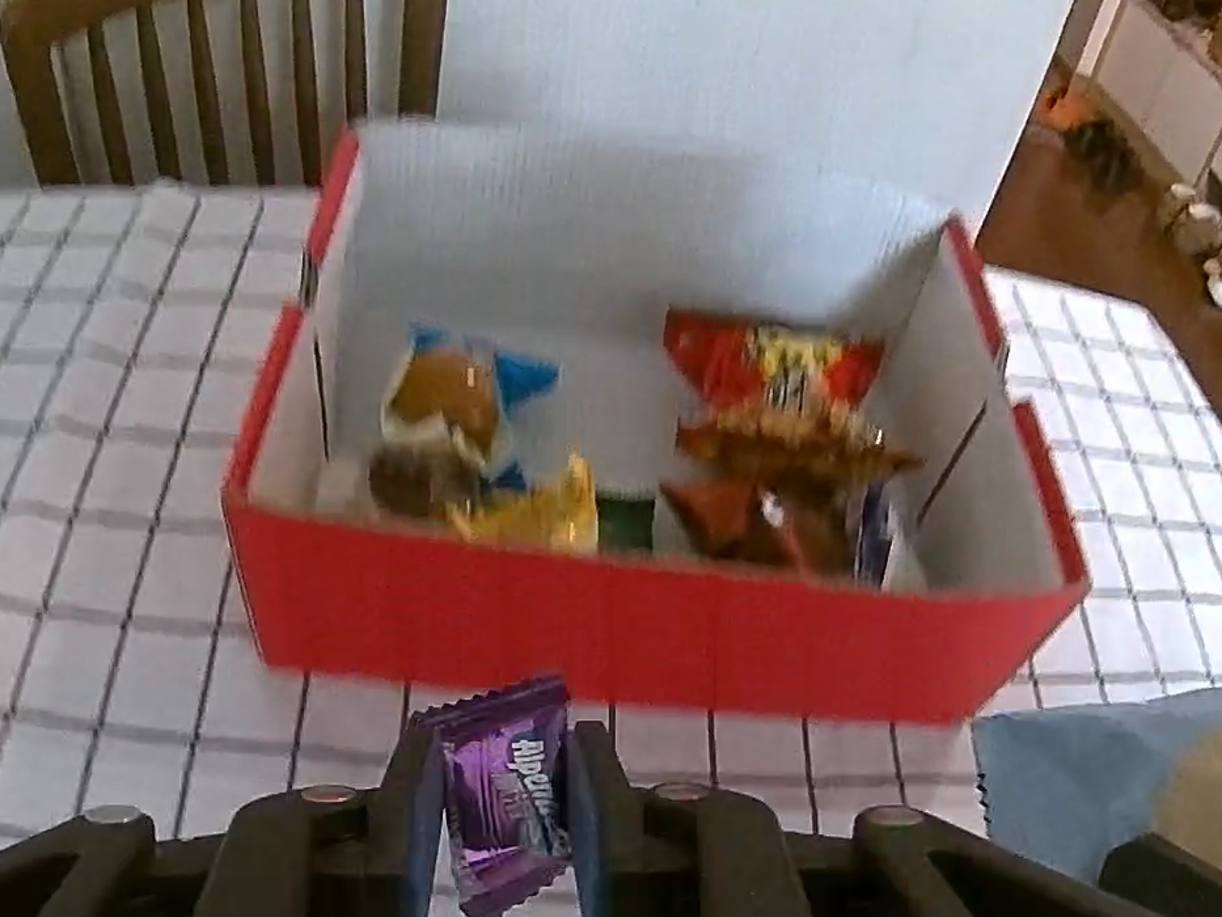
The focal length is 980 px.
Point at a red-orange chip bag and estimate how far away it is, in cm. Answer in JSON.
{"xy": [741, 363], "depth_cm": 41.3}
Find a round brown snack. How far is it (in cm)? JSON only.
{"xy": [449, 388], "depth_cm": 36.3}
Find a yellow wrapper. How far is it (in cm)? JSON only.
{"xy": [559, 518], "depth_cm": 33.4}
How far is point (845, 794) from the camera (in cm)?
34.7
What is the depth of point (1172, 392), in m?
0.511
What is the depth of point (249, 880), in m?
0.080
